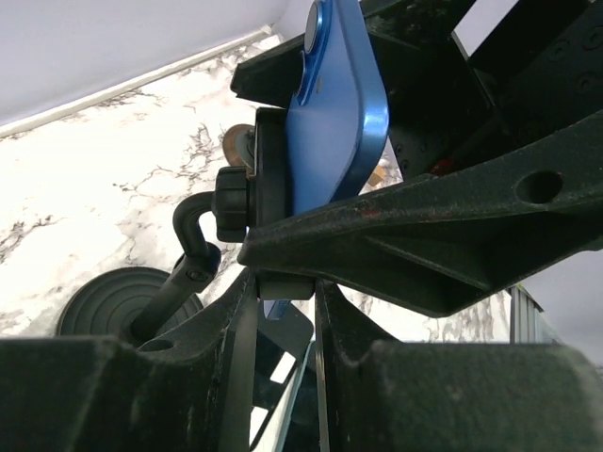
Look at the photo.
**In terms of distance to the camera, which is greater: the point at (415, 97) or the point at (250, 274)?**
the point at (415, 97)

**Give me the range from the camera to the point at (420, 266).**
approx. 12.8 cm

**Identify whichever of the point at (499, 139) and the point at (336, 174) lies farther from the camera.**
the point at (499, 139)

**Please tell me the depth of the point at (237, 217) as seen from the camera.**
approx. 14.8 cm

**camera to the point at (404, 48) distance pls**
approx. 14.6 cm

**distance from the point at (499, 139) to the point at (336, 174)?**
approx. 7.0 cm

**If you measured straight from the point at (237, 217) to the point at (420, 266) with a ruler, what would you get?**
approx. 7.2 cm

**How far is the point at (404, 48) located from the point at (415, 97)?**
approx. 2.5 cm

